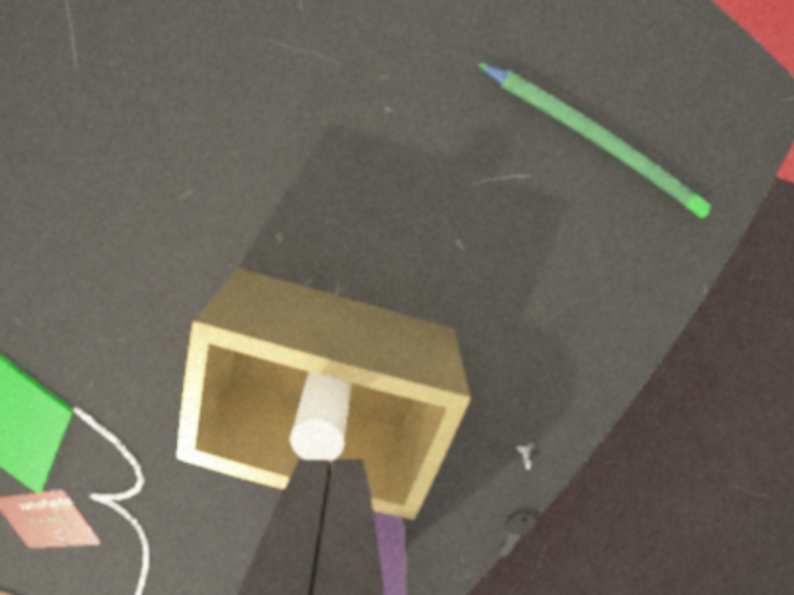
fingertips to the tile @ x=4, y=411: 30.1 centimeters
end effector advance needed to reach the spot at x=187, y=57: 16.1 centimeters
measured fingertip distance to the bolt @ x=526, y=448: 20.0 centimeters
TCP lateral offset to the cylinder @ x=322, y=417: Left: 1.1 centimeters
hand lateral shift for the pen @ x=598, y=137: Right: 10.5 centimeters
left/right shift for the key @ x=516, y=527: Right: 9.3 centimeters
